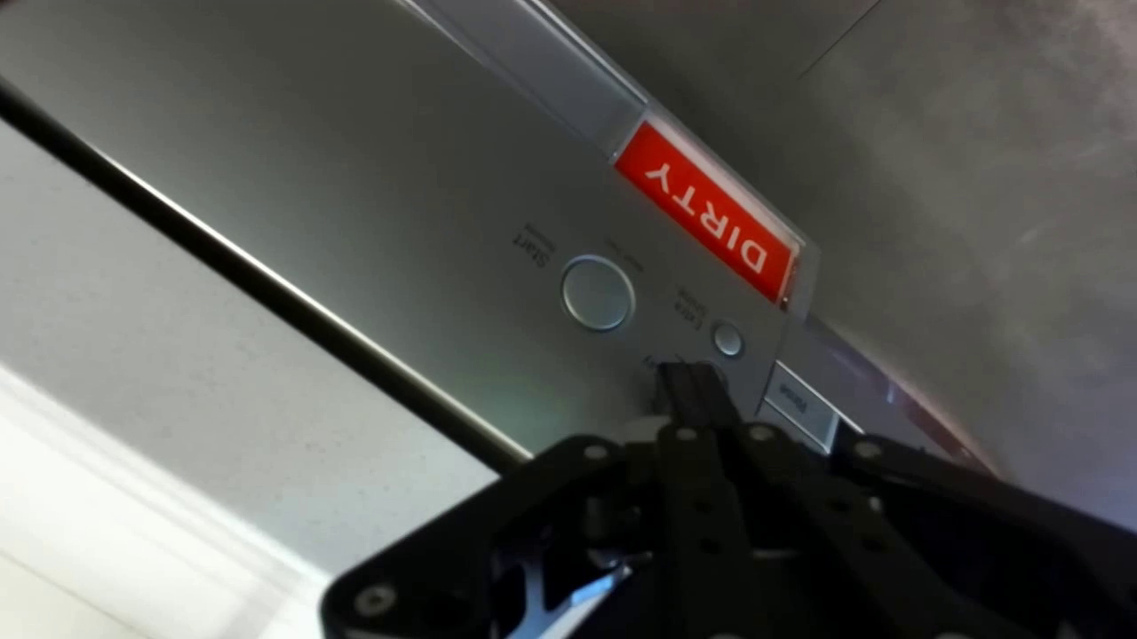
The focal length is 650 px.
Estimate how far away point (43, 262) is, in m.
0.123
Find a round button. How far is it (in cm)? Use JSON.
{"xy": [593, 285], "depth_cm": 18.0}
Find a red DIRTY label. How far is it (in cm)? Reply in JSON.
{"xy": [653, 162], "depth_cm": 22.4}
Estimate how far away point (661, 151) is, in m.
0.229
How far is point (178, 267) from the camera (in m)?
0.135
